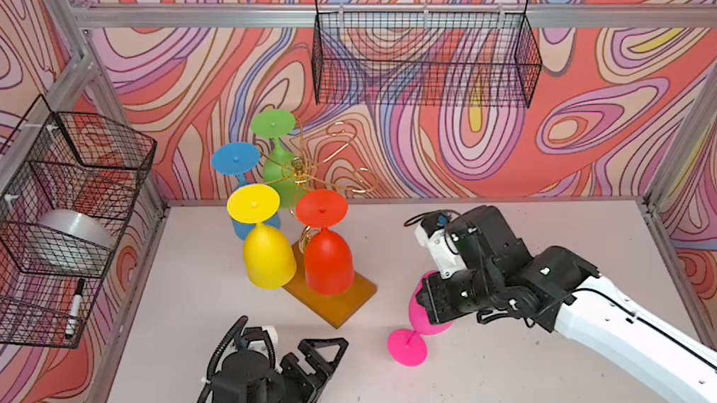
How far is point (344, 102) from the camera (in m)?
1.095
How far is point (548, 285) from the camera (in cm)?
53.9
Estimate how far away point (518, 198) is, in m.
1.282
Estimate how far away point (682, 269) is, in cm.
117.0
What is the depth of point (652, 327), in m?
0.496
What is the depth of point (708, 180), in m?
1.086
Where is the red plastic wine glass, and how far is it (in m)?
(330, 267), 0.840 m
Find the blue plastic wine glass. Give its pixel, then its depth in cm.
(239, 159), 82.4 cm
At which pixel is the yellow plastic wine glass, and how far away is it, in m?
(271, 263), 0.840 m
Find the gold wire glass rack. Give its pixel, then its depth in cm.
(313, 154), 118.3 cm
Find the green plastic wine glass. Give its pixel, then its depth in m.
(280, 169), 0.841 m
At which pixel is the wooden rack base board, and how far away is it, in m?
(338, 309), 1.026 m
